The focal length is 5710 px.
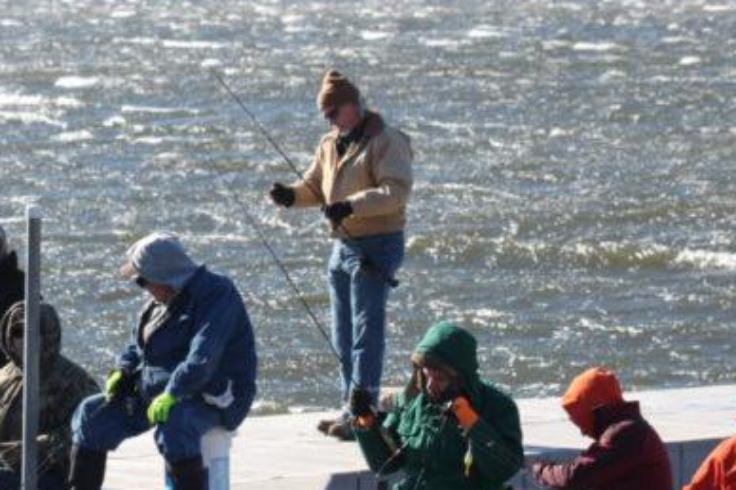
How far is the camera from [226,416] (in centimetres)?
1931

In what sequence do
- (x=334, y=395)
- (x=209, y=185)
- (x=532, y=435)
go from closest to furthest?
(x=532, y=435), (x=334, y=395), (x=209, y=185)

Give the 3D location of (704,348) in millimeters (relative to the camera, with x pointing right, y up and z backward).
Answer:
(2172, -667, -36949)

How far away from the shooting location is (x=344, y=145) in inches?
922

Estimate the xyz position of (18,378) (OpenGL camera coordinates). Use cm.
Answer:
(-125, -48, -2037)

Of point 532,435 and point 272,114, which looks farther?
point 272,114

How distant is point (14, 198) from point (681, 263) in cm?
1198

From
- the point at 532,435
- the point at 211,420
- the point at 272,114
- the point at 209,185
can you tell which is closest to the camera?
the point at 211,420

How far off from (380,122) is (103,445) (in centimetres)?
384

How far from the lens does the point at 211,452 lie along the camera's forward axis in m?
19.5

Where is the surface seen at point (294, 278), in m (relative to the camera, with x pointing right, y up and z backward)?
(-0.57, -0.26, -44.69)

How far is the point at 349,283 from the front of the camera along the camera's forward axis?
23.6 m

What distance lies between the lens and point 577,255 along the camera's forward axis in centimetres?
4609

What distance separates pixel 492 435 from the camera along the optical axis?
18193 millimetres

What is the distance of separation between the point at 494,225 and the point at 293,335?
41.9 feet

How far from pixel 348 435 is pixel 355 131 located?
1.30 meters

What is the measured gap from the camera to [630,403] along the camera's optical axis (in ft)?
60.1

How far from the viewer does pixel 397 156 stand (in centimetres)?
2323

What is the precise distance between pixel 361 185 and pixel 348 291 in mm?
557

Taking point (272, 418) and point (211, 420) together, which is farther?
point (272, 418)

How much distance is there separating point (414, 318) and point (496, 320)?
68cm

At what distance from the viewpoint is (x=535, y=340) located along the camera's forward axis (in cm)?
3763

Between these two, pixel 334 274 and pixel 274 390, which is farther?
pixel 274 390
